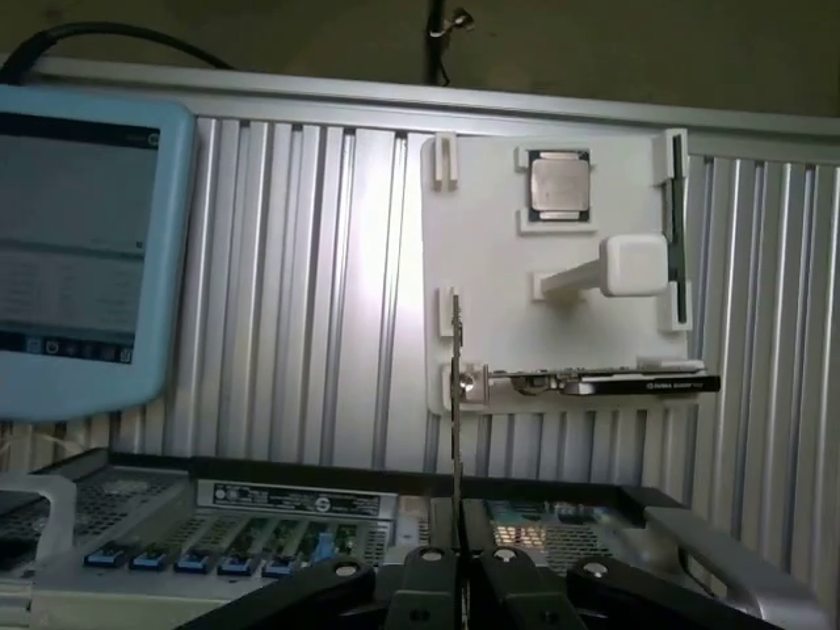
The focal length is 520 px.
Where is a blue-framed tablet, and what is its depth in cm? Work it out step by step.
Pixel: (79, 250)
Endpoints: (97, 96), (97, 412)
Apparent size = 412 - 96 = 316 px
Actual size ≈ 21.6 cm
Distance from the camera = focal length * actual size / apparent size = 520 * 21.6 / 316 = 35.5 cm
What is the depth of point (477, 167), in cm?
38.6
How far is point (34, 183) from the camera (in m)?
0.354
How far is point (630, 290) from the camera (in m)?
0.243
